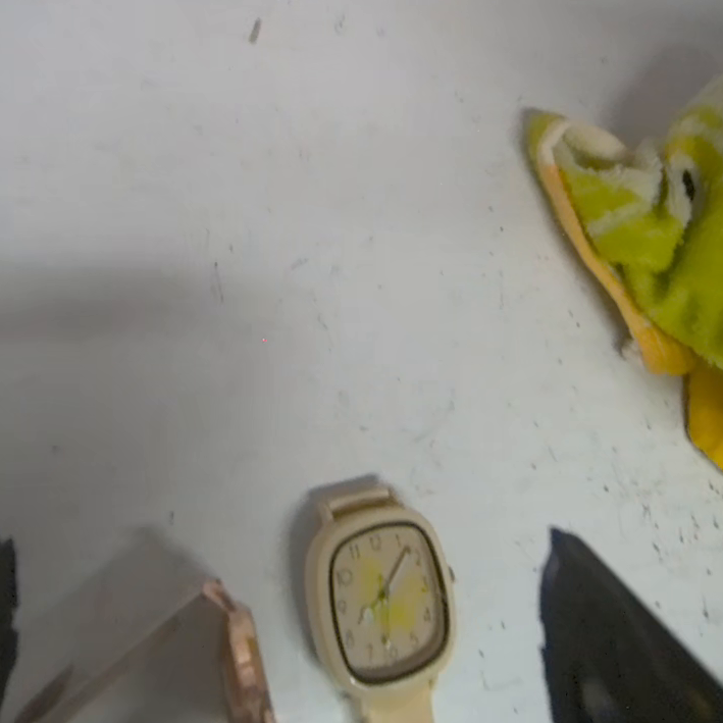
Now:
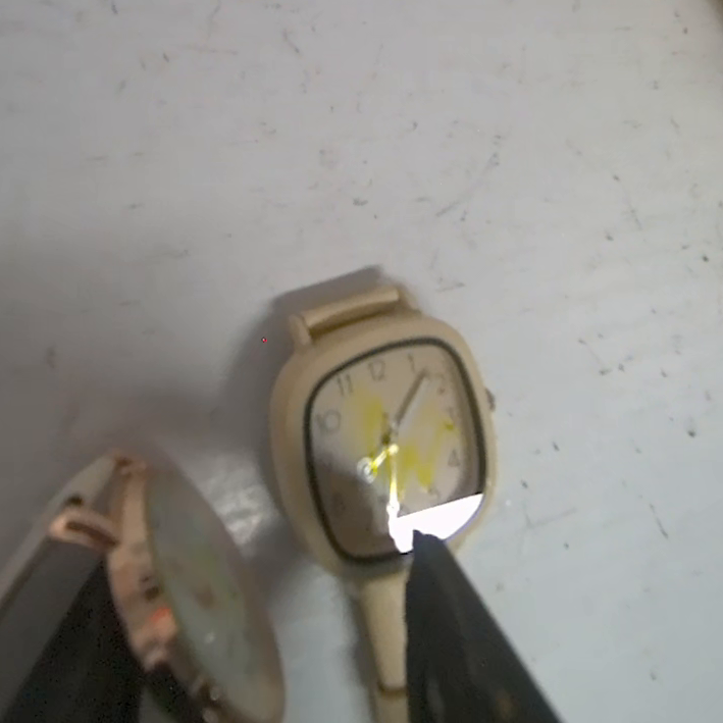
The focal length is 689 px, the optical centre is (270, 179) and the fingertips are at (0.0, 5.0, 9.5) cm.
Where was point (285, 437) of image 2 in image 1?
[315, 586]
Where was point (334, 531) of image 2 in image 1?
[349, 659]
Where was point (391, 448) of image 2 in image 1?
[384, 601]
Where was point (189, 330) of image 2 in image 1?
[254, 505]
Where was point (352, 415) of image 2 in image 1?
[359, 573]
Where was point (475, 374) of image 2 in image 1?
[441, 554]
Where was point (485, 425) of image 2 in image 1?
[448, 593]
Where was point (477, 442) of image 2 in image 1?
[443, 605]
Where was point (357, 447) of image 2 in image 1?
[362, 598]
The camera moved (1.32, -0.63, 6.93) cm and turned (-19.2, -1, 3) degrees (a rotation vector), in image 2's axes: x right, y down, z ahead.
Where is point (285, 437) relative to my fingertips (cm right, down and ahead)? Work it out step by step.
Match in image 1: (315, 586)
Lens distortion: small, but non-square pixels can throw off triangulation
Depth ≈ 9.8 cm
Right of the camera ≈ 0.2 cm
Down from the camera ≈ 3.4 cm
Offset = (right, down, depth) - fingertips = (0.2, 3.4, 9.8) - (0.0, 5.0, 9.5) = (0.2, -1.6, 0.3) cm
Between the fingers? maybe
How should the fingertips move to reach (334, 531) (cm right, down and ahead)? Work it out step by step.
Match in image 1: (349, 659)
Lens distortion: small, but non-square pixels can throw off triangulation
Depth ≈ 9.7 cm
Right of the camera ≈ 0.9 cm
Down from the camera ≈ 4.7 cm
Offset = (right, down, depth) - fingertips = (0.9, 4.7, 9.7) - (0.0, 5.0, 9.5) = (0.9, -0.3, 0.2) cm
Between the fingers? yes
